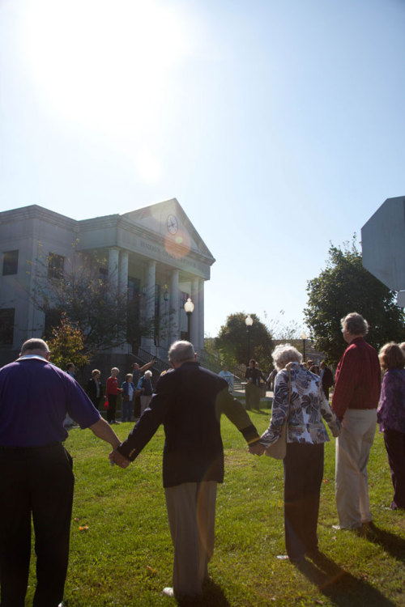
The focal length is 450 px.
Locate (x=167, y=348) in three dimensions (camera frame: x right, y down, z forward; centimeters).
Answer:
(-278, 355, 3591)

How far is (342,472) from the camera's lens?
4719mm

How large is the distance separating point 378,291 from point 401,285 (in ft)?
87.8

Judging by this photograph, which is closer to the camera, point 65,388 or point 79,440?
point 65,388

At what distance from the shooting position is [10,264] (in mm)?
29719

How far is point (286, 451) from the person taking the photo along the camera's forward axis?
414 cm

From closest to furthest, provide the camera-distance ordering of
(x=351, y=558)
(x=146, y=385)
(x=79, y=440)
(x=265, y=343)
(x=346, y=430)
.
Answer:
(x=351, y=558) → (x=346, y=430) → (x=79, y=440) → (x=146, y=385) → (x=265, y=343)

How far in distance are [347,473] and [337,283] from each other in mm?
25298

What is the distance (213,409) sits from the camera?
11.8ft

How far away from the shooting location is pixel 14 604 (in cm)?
299

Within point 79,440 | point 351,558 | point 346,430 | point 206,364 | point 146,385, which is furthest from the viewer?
point 206,364

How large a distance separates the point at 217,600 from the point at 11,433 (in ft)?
6.35

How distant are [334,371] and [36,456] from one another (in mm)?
57262

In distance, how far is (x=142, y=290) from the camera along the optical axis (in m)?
35.0

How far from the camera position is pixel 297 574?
3785 mm

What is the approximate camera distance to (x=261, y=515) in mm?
5293

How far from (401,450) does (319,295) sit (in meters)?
24.3

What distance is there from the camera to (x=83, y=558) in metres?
4.17

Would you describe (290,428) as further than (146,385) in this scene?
No

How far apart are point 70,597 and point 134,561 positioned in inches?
28.5

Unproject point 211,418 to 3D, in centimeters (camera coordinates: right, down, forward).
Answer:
(7, 91, 358)

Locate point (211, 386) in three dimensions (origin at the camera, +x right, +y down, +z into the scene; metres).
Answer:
(0.07, 0.66, 3.62)
